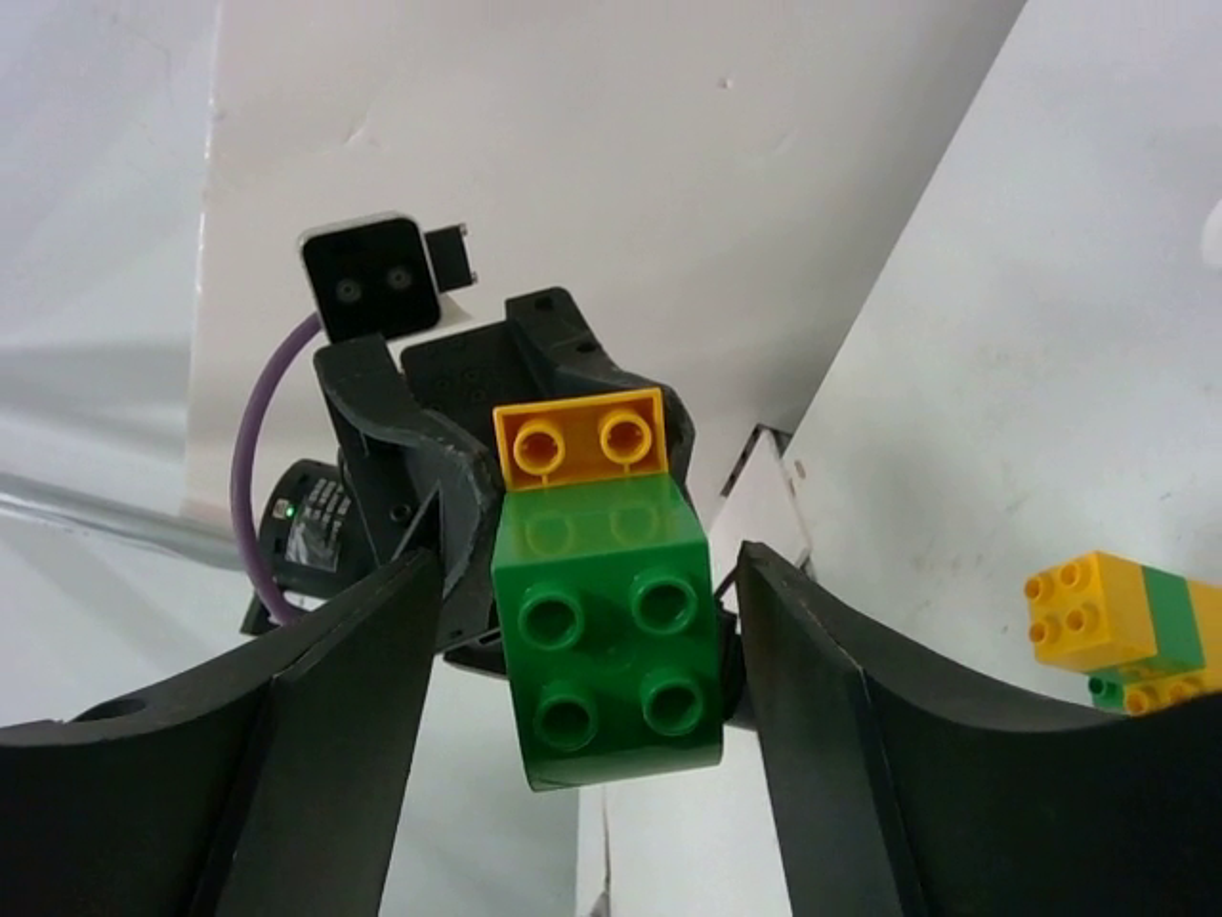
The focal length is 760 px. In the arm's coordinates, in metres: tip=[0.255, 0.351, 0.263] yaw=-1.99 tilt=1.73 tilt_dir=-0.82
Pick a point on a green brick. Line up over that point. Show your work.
Green brick: pixel (606, 640)
Going straight down, the gripper lands at: (588, 561)
Gap right in the image ≈ 0.007 m
Gap up in the image ≈ -0.033 m
Image right, in the arm's axes = (cos(yaw), sin(yaw)) = (cos(-1.99), sin(-1.99)) = (-0.407, -0.913)
Image up, in the arm's axes = (-sin(yaw), cos(yaw)) = (0.913, -0.407)
Move = gap right · image right + gap up · image up = 0.007 · (-0.407, -0.913) + (-0.033) · (0.913, -0.407) = (-0.033, 0.007) m
Target = tip + move = (0.255, 0.351) + (-0.033, 0.007) = (0.222, 0.358) m
Length of the move = √((-0.033)² + 0.007²) = 0.034 m
Lined up already (within 0.02 m)? 0.034 ≥ 0.02, so no
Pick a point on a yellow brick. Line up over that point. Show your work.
Yellow brick: pixel (579, 436)
Going straight down, the gripper lands at: (588, 561)
Gap right in the image ≈ 0.023 m
Gap up in the image ≈ 0.003 m
Image right, in the arm's axes = (cos(yaw), sin(yaw)) = (cos(-1.99), sin(-1.99)) = (-0.407, -0.913)
Image up, in the arm's axes = (-sin(yaw), cos(yaw)) = (0.913, -0.407)
Move = gap right · image right + gap up · image up = 0.023 · (-0.407, -0.913) + 0.003 · (0.913, -0.407) = (-0.007, -0.022) m
Target = tip + move = (0.255, 0.351) + (-0.007, -0.022) = (0.248, 0.329) m
Length of the move = √((-0.007)² + (-0.022)²) = 0.023 m
Lined up already (within 0.02 m)? 0.023 ≥ 0.02, so no
